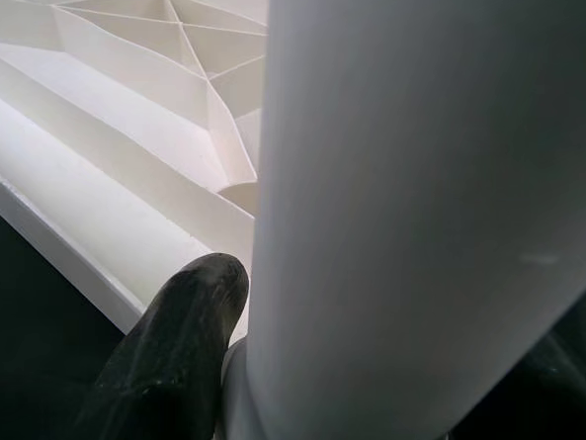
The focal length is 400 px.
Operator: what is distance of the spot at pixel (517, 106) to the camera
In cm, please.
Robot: It's 4.0 centimetres away.
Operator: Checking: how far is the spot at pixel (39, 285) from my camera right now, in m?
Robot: Estimated at 0.154 metres.
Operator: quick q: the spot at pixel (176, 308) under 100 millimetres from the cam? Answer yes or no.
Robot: Yes
